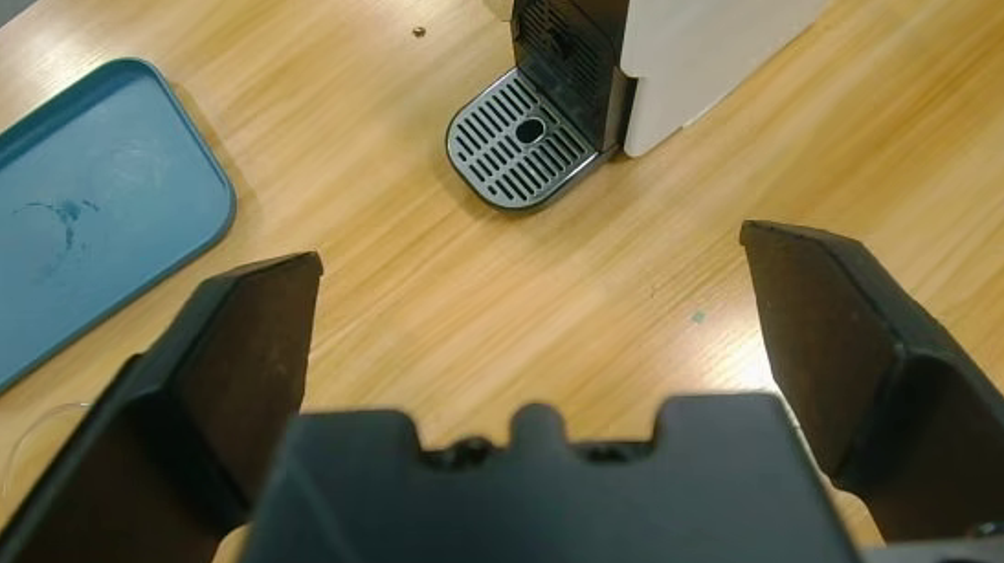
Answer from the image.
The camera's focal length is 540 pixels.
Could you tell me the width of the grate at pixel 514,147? 0.074 metres.
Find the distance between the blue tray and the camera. 0.379 metres.
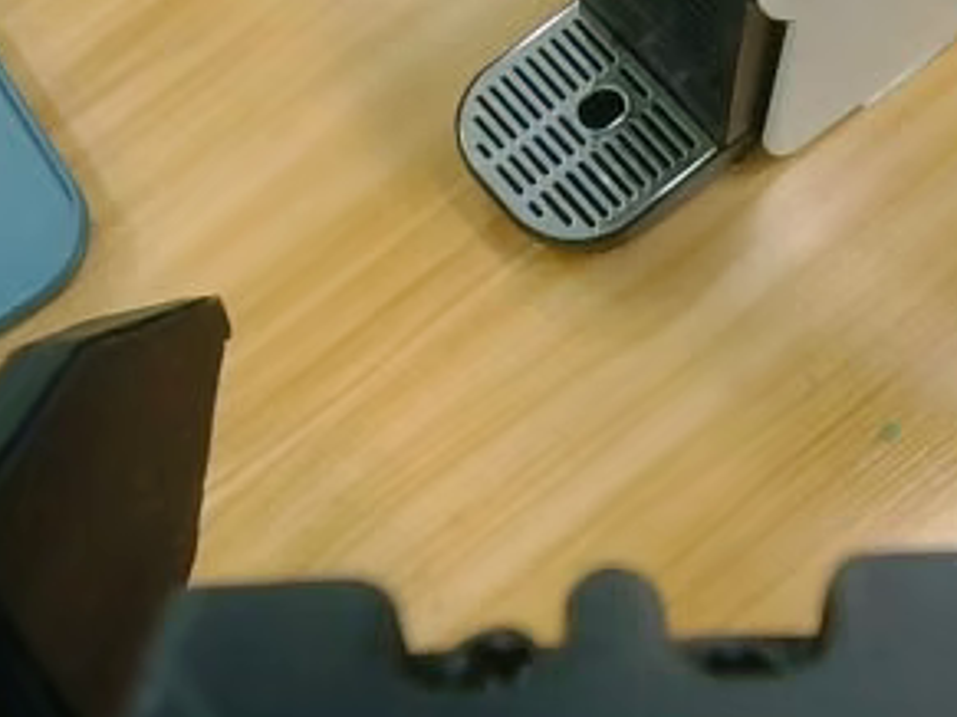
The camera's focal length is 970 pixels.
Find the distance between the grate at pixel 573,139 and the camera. 0.360 metres.
